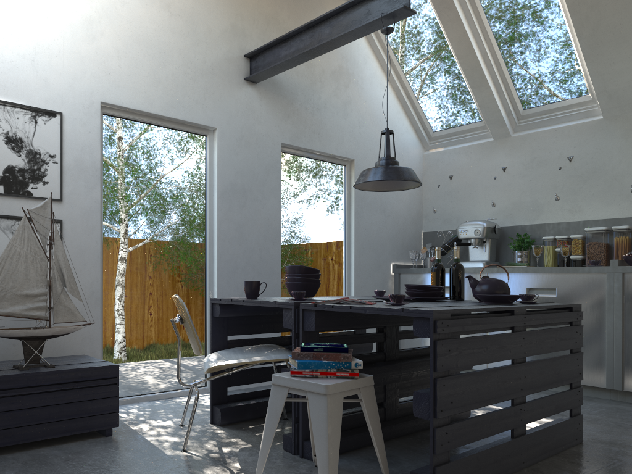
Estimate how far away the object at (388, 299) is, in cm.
314.6
